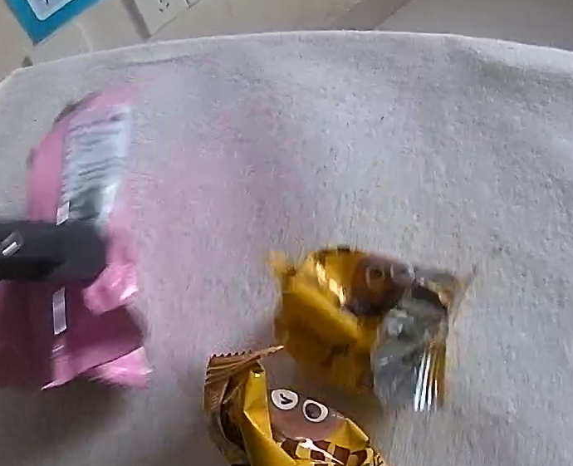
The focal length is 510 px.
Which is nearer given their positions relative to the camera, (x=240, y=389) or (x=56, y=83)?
(x=240, y=389)

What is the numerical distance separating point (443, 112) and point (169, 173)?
13.2cm

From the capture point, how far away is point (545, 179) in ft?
0.639

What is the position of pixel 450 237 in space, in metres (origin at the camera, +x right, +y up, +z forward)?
(0.061, 0.000, 0.186)

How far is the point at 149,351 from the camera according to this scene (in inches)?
7.18

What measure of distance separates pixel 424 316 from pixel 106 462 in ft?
0.389

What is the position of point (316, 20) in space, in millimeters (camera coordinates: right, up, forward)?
(58, 455, 1014)

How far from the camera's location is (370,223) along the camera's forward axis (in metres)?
0.197

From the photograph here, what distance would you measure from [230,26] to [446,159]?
74.1 cm

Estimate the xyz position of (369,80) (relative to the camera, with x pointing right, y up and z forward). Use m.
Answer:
(0.042, 0.081, 0.257)

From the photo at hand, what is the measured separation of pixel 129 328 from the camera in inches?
6.19

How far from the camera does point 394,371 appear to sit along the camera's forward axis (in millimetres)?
135

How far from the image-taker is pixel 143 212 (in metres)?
0.231

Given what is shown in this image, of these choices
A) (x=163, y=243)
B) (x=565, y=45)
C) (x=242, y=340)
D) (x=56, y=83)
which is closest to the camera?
(x=242, y=340)

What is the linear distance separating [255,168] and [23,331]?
0.402 ft

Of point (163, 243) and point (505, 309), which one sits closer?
point (505, 309)

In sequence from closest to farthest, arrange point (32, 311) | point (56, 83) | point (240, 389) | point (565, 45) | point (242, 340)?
point (240, 389)
point (32, 311)
point (242, 340)
point (56, 83)
point (565, 45)

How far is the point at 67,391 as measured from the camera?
18.0cm

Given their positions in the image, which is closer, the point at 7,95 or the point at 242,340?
the point at 242,340

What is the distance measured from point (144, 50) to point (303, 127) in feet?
0.546

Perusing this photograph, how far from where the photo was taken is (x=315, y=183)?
21.7 cm

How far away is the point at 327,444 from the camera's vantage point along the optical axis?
0.104 metres

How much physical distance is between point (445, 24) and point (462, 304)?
115.9 centimetres
